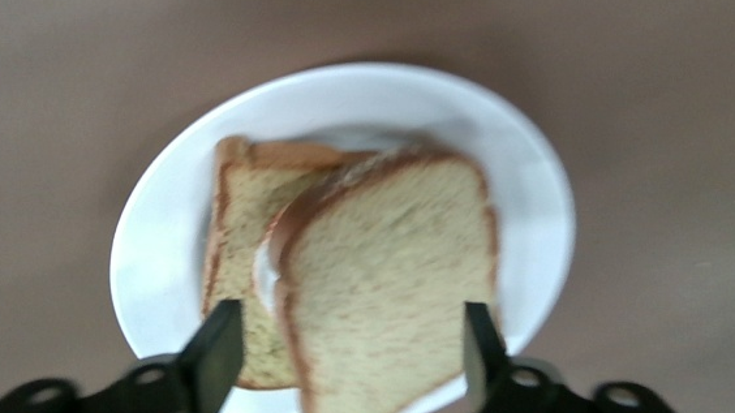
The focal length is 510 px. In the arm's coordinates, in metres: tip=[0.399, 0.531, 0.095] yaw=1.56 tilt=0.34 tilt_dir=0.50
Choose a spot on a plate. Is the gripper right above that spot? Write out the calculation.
Plate: at (179, 203)
Spot straight below the gripper: (344, 251)
Gap right in the image ≈ -0.068 m
Gap up in the image ≈ 0.008 m
Image right, in the arm's axes = (cos(yaw), sin(yaw)) = (cos(1.56), sin(1.56)) = (0.011, 1.000)
Image up, in the arm's axes = (-sin(yaw), cos(yaw)) = (-1.000, 0.011)
Move = gap right × image right + gap up × image up = -0.068 × (0.011, 1.000) + 0.008 × (-1.000, 0.011) = (-0.009, -0.068) m
Target = tip + move = (0.399, 0.531) + (-0.009, -0.068) = (0.390, 0.463) m
Distance to move = √((-0.009)² + (-0.068)²) = 0.069 m
Lined up (within 0.02 m)? 0.069 ≥ 0.02, so no
